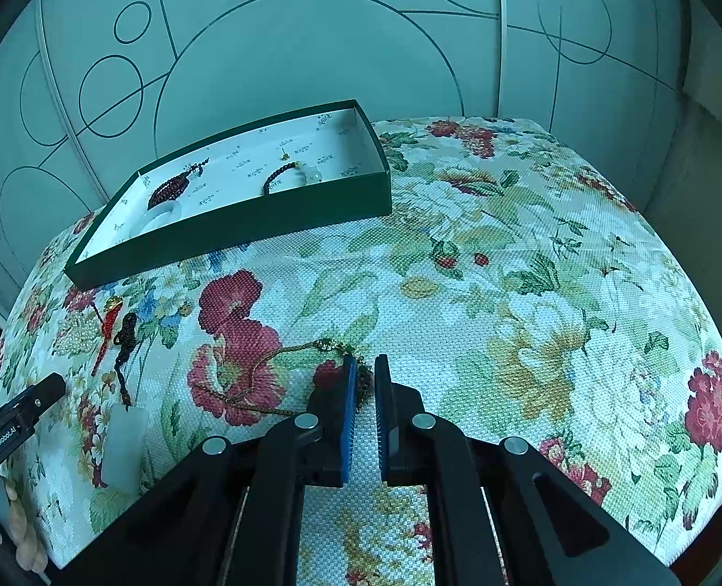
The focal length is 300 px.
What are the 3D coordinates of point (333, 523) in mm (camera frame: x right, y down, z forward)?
(-11, 94, 92)

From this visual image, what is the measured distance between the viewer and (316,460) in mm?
69

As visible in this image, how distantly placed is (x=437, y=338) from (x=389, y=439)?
0.077 m

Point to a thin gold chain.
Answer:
(255, 365)

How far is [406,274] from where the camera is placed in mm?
170

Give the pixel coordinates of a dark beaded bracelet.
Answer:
(293, 174)

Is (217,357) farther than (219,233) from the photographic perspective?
No

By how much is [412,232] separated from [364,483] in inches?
6.00

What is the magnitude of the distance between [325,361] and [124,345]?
0.491 ft

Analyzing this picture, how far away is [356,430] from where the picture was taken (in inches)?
4.67

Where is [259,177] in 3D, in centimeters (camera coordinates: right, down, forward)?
(-10.4, -11.8, 27.4)

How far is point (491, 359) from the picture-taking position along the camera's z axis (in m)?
0.131

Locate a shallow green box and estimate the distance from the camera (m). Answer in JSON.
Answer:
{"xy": [250, 231], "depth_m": 0.201}

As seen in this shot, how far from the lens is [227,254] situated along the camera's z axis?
8.06 inches

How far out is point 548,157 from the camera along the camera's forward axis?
0.838 feet

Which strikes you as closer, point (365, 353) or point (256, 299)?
point (365, 353)

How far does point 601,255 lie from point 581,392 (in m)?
0.115

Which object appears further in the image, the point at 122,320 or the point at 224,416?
the point at 122,320

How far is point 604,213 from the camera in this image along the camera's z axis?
19.1cm

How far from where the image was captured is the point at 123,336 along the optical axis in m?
0.162
